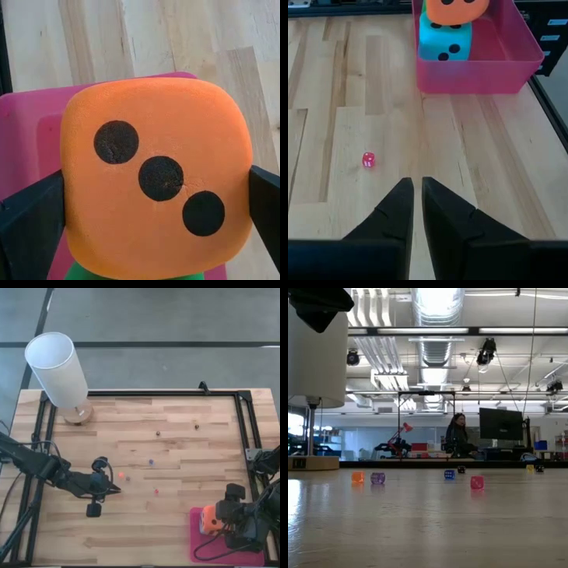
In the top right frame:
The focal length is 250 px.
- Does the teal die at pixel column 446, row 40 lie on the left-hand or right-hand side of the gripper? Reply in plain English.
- To grasp the teal die at pixel column 446, row 40, the jaws have to slide right.
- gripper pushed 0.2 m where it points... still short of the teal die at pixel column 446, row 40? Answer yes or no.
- Yes.
